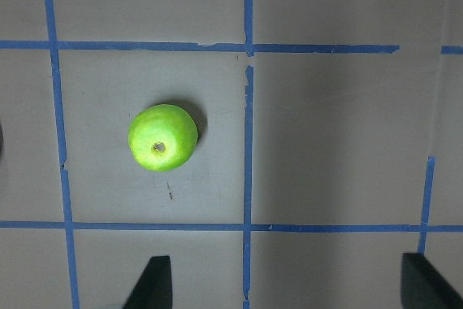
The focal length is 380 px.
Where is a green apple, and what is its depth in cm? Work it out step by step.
Location: (163, 135)
Opposite edges: (130, 150), (195, 124)
Span in the image = √((195 − 130)² + (150 − 124)²) = 70 px
Real span ≈ 8.0 cm
Depth = focal length × real span ÷ span in the image = 380 × 8.0 ÷ 70 = 43.4 cm
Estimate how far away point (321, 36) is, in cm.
45.6
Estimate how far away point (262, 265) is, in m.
0.525
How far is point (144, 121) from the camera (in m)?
0.429
